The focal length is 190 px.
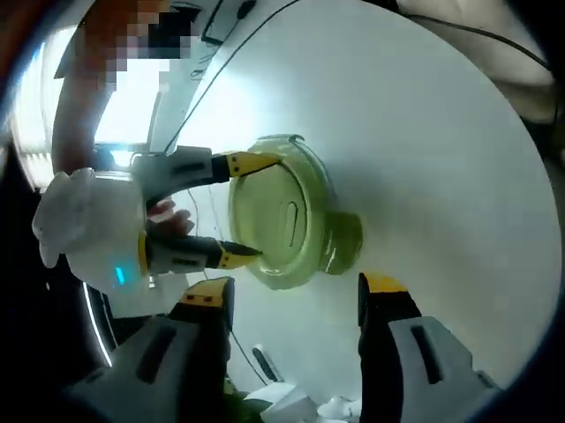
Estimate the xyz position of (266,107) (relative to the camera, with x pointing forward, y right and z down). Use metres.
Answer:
(0.313, -0.040, -0.172)

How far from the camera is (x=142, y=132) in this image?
3.737ft

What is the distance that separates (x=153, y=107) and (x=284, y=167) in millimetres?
1494

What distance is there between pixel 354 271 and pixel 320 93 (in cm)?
23.8

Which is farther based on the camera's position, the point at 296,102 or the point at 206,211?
the point at 206,211

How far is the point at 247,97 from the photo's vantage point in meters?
0.36

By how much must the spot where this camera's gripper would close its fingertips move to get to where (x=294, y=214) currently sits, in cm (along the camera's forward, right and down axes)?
(5.0, 0.9, -3.8)

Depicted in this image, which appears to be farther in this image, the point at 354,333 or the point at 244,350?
the point at 244,350

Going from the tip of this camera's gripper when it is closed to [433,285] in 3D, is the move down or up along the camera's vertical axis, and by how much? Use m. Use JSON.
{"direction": "down", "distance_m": 0.035}

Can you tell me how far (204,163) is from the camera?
137 millimetres

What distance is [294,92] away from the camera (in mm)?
262

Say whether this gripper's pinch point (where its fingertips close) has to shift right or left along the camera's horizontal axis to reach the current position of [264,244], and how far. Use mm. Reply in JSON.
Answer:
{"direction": "left", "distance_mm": 24}

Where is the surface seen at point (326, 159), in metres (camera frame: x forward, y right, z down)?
(0.228, 0.048, -0.054)

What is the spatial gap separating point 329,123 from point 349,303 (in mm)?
232

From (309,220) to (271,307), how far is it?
0.25 metres

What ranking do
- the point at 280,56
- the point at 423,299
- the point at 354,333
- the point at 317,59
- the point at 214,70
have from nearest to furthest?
the point at 423,299 → the point at 354,333 → the point at 317,59 → the point at 280,56 → the point at 214,70

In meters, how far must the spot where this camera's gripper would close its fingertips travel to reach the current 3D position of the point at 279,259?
0.07

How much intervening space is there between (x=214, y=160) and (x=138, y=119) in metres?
1.55

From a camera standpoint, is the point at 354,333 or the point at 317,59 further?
the point at 317,59

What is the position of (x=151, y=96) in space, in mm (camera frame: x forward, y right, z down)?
(936, -1002, -773)

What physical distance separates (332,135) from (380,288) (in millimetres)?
188

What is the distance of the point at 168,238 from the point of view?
0.14 meters

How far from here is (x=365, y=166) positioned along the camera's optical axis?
192mm

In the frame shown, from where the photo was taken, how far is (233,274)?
0.42m

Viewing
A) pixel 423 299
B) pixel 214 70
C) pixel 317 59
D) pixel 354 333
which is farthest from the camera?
pixel 214 70

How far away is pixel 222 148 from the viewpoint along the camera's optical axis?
44.0 centimetres

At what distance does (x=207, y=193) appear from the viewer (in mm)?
512
